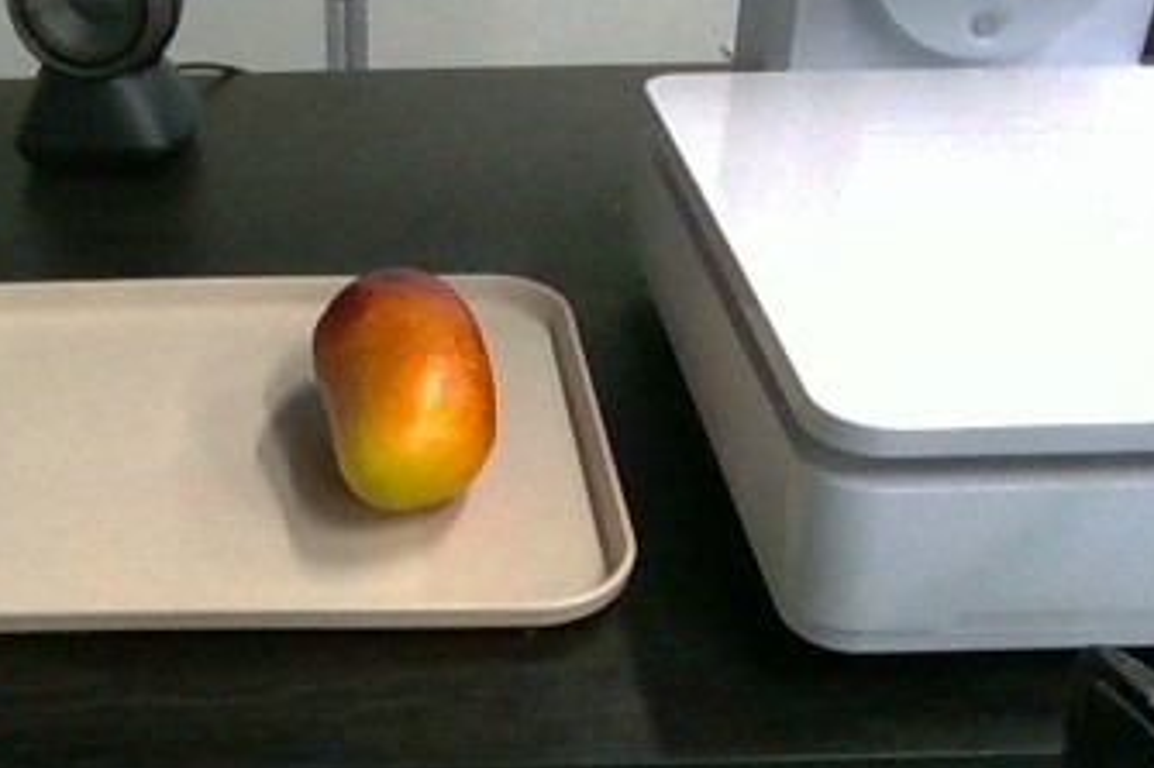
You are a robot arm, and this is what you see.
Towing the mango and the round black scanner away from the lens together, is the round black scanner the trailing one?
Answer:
No
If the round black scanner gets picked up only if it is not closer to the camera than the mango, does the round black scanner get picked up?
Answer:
Yes
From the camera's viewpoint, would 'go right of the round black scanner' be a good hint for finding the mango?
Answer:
Yes
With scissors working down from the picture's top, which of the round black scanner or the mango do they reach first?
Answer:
The round black scanner
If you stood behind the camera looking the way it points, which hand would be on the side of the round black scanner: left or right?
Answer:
Left
